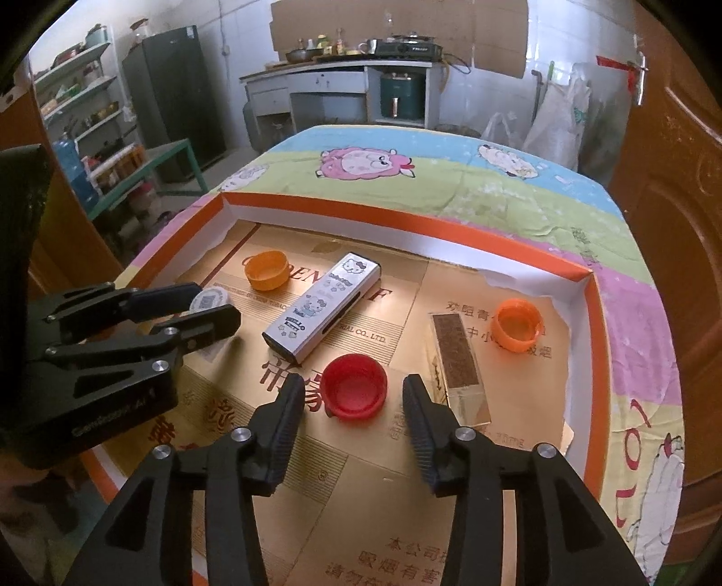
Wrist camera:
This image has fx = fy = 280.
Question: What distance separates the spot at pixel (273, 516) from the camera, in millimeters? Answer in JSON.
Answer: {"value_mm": 97}

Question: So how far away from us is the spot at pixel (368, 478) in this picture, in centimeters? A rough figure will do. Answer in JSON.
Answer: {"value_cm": 11}

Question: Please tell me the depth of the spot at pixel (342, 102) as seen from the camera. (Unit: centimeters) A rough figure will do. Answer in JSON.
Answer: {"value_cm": 146}

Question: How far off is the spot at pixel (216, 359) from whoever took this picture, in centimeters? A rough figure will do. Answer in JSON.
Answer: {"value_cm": 15}

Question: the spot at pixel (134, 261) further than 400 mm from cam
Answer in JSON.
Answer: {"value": false}

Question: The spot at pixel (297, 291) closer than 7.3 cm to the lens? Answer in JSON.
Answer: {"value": false}

